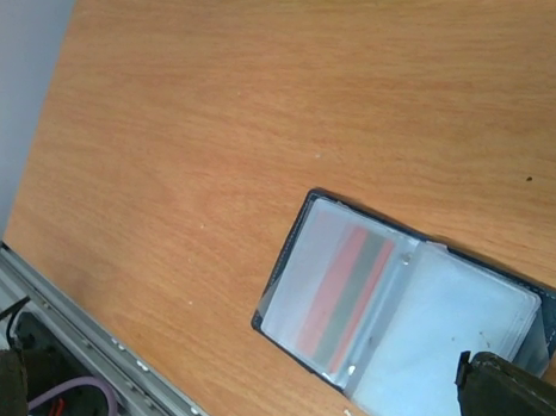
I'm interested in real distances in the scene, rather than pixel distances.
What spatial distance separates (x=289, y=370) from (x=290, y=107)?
181 mm

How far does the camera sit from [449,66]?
27.7 cm

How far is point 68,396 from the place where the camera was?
16.55 inches

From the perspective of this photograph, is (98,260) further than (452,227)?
Yes

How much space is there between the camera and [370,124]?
0.301 meters

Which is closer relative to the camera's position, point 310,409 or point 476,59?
point 476,59

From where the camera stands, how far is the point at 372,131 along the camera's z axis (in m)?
0.299

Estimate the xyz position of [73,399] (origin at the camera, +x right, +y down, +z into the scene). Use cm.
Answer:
(-18.9, 17.8, 41.5)

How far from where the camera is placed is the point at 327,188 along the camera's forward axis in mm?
311

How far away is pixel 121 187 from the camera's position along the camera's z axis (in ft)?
1.491

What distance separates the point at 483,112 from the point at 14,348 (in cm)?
50.0

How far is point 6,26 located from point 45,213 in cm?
27.8

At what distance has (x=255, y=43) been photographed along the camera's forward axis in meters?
0.376

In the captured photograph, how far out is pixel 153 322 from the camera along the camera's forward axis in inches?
15.36

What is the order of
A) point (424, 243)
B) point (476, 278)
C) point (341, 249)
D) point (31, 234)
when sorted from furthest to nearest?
point (31, 234), point (341, 249), point (424, 243), point (476, 278)

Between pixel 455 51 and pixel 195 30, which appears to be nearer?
pixel 455 51

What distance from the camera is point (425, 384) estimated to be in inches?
9.47

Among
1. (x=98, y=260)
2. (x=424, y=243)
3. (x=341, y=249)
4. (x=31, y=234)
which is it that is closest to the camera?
(x=424, y=243)

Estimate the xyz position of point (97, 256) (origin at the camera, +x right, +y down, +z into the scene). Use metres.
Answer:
(-0.183, 0.050, 0.460)

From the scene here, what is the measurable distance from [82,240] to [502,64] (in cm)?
41.0

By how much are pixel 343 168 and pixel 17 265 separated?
0.473 meters

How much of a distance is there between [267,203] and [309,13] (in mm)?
143

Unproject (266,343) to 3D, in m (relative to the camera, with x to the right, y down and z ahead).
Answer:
(-0.008, 0.092, 0.318)
